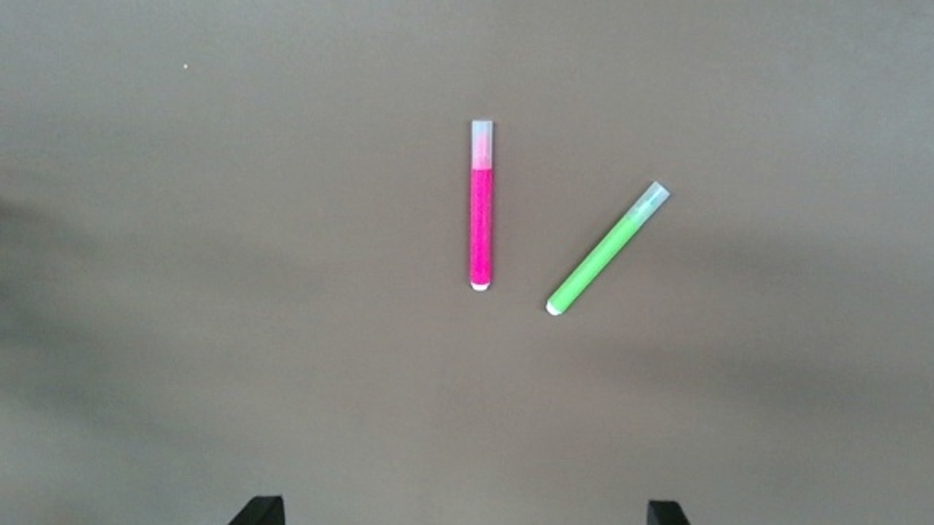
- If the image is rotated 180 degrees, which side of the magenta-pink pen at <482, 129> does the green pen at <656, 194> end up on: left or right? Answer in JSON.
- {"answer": "left"}
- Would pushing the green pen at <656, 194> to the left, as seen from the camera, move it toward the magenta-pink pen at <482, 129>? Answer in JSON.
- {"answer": "yes"}
